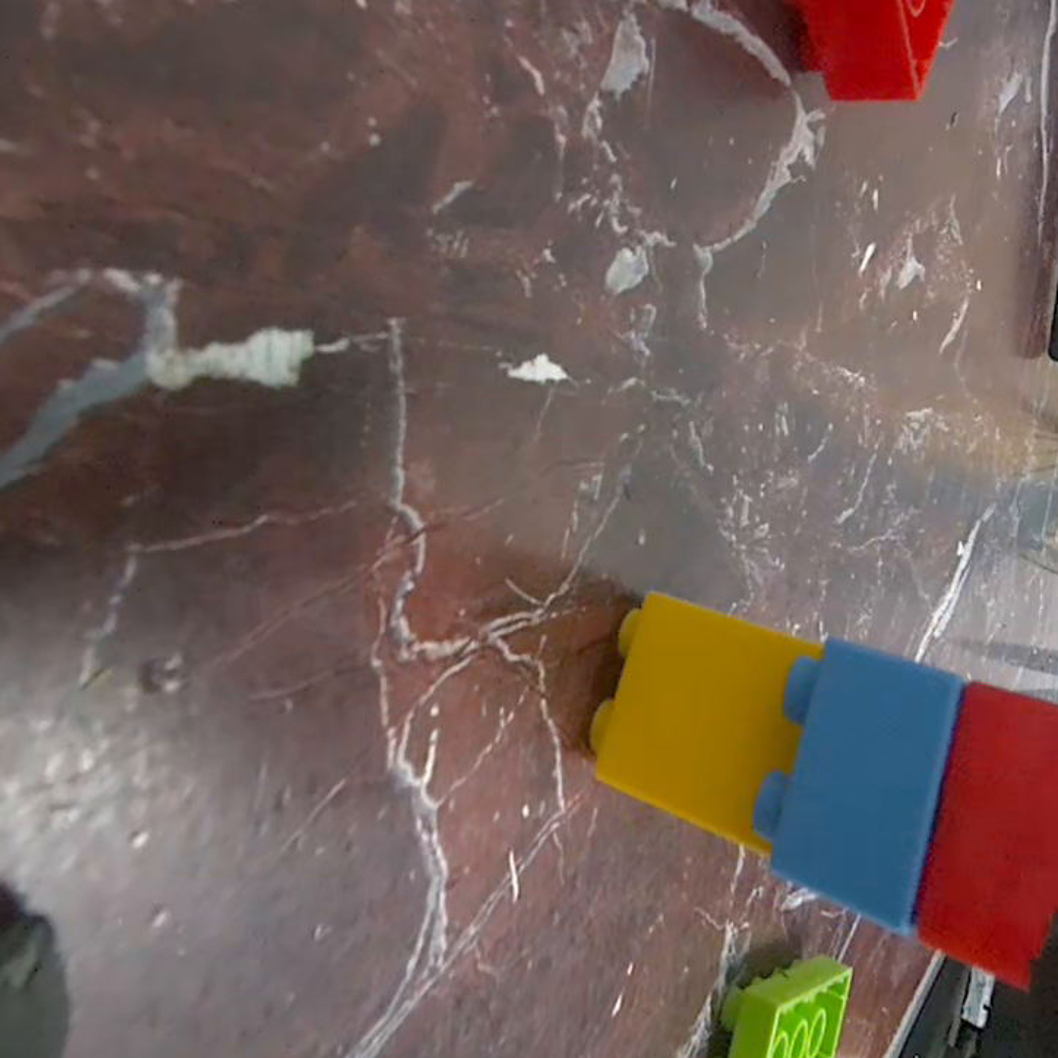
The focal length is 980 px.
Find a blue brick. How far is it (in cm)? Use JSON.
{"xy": [848, 815], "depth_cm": 13.2}
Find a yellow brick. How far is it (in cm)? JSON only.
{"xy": [691, 736], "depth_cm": 16.1}
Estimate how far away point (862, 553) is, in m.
0.295
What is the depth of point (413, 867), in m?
0.142
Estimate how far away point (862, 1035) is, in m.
0.372
